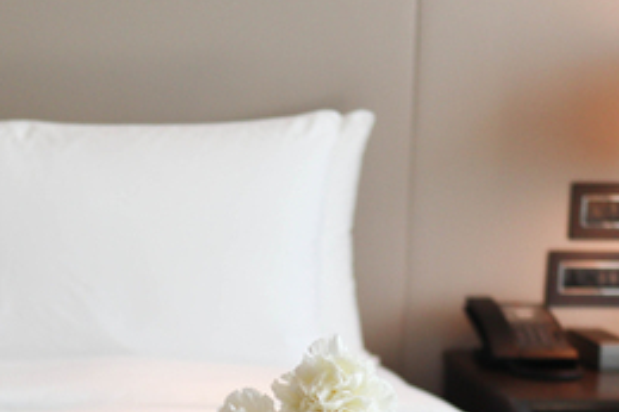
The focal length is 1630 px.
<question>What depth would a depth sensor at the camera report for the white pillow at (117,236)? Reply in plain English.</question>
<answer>The white pillow at (117,236) appears at a camera distance of 2.41 m.</answer>
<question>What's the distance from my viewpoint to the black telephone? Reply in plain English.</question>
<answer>From where the picture was taken, the black telephone is about 2.58 m away.</answer>
